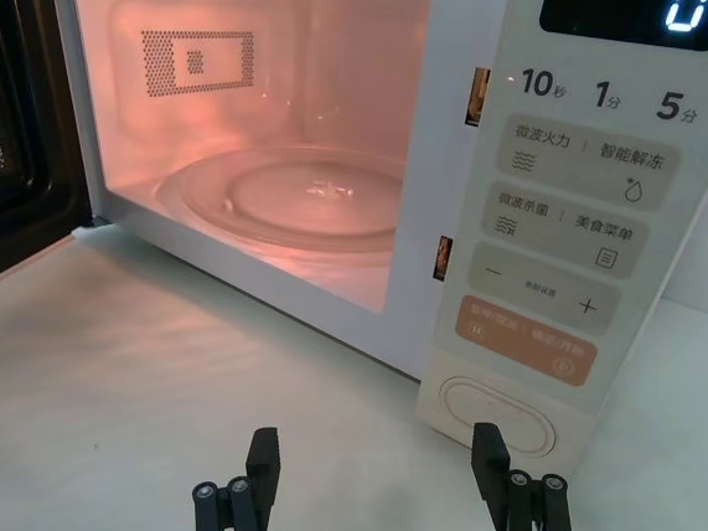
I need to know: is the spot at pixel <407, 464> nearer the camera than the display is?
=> No
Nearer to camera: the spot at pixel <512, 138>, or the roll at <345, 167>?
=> No roll in this image
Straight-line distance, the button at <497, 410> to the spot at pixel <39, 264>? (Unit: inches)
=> 13.8
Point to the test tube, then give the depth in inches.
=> Not visible
